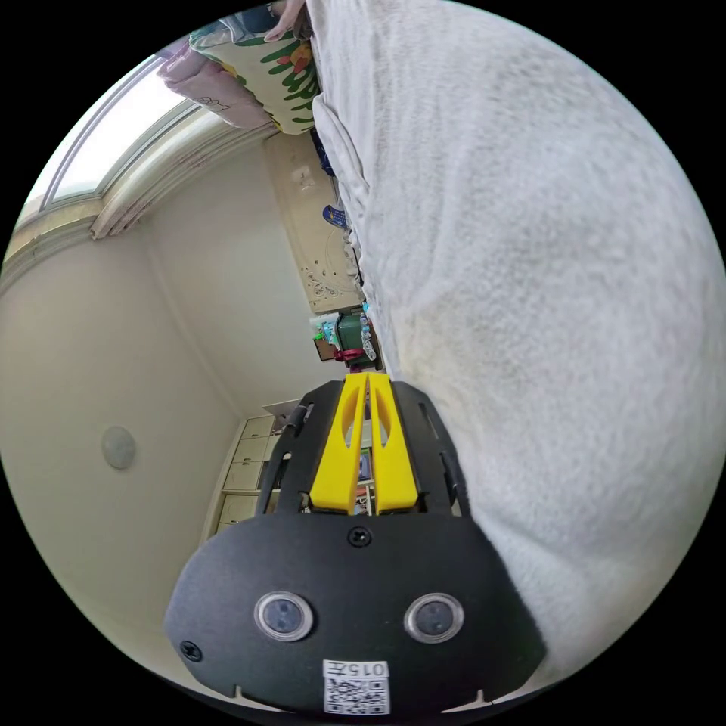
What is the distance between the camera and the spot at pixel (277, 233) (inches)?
approx. 101.3 in
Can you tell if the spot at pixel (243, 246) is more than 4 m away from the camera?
no
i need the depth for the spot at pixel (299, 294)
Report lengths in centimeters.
approx. 323.4 cm
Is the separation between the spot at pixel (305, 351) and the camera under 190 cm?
no
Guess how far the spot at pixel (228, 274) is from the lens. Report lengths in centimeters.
approx. 279.1 cm
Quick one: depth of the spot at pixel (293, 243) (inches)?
approx. 107.0 in
